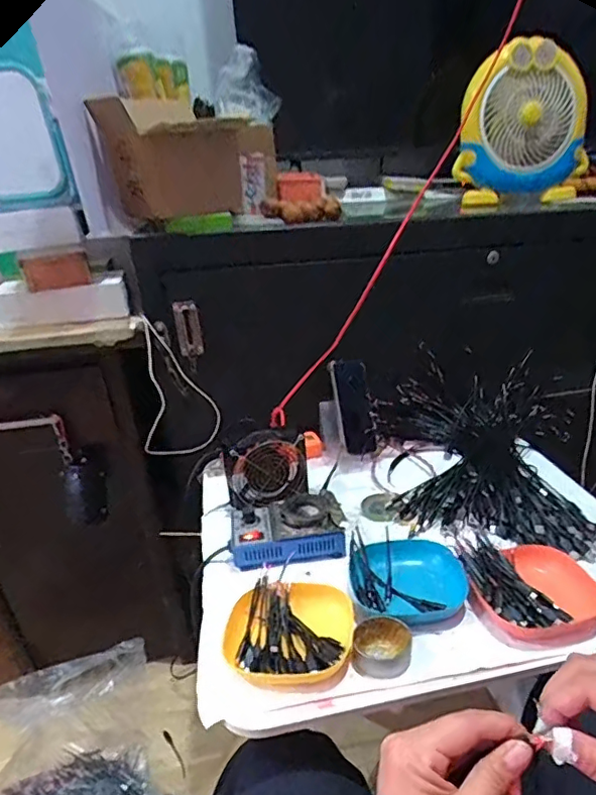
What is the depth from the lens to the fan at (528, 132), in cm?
103.0
